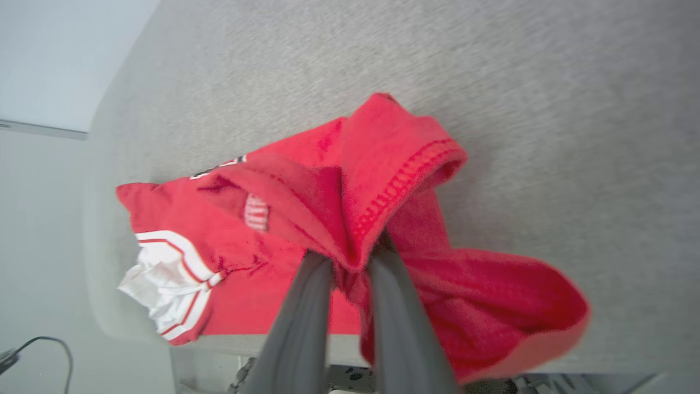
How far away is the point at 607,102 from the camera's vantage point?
110mm

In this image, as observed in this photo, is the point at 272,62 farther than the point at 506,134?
Yes

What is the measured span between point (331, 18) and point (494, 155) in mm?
145

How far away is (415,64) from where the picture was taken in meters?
0.154

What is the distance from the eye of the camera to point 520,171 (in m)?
0.129

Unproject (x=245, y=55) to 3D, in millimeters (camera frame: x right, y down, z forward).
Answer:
(-95, -128, 243)

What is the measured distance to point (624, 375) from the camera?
0.374ft

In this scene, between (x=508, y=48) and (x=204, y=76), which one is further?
(x=204, y=76)

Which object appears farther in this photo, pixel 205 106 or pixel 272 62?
pixel 205 106

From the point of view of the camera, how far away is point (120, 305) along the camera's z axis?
1.473 ft

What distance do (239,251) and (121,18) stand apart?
67.5cm

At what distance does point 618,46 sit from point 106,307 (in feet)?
2.481

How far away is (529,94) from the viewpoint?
4.93 inches

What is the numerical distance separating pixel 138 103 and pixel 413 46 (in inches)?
19.14

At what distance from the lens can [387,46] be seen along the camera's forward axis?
0.535ft

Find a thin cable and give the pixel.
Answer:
[65,345]

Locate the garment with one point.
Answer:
[382, 180]

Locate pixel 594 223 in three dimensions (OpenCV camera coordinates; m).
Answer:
(0.109, 0.013, 0.115)

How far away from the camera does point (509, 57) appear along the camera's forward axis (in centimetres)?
12.9
